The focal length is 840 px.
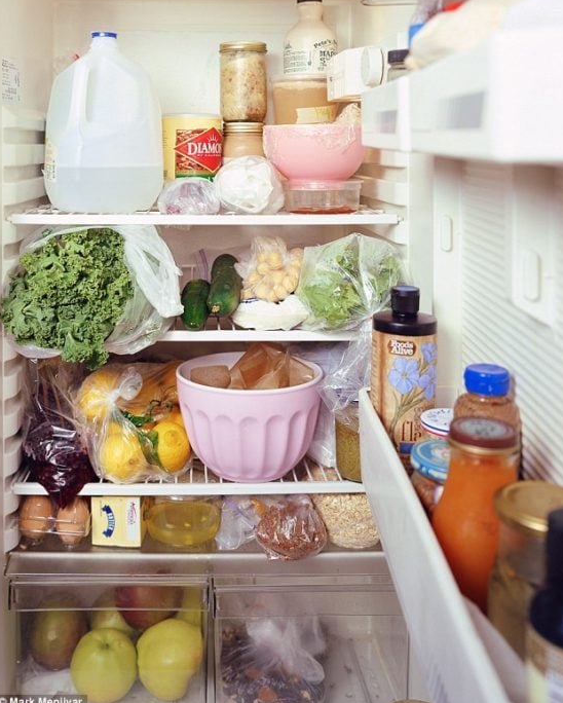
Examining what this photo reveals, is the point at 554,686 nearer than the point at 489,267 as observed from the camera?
Yes

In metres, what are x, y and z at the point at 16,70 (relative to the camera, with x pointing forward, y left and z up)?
(1.38, 0.44, 0.46)

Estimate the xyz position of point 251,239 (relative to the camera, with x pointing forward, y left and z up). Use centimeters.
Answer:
(176, 6, 23)

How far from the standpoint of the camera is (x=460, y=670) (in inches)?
21.9

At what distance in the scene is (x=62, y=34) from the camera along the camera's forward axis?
5.49 ft

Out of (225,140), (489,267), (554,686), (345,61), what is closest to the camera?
(554,686)

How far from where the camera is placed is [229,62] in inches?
60.2

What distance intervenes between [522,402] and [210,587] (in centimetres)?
74

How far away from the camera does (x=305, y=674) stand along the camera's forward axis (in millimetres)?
1446

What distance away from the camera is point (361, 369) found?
54.7 inches

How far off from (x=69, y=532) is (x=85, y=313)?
410 mm

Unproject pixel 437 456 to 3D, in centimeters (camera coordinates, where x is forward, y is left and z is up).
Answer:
(80, -15, -10)

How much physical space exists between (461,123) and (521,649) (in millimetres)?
368

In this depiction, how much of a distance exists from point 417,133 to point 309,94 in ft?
2.93

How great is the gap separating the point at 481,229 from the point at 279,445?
534mm

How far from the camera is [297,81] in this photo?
1502mm

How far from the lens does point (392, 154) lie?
1353mm

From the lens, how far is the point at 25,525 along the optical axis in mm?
1443

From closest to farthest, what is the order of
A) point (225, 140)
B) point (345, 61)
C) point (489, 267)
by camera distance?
1. point (489, 267)
2. point (345, 61)
3. point (225, 140)

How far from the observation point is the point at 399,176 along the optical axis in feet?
4.41

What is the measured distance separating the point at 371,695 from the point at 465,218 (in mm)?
886

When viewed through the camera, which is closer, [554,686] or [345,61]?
[554,686]
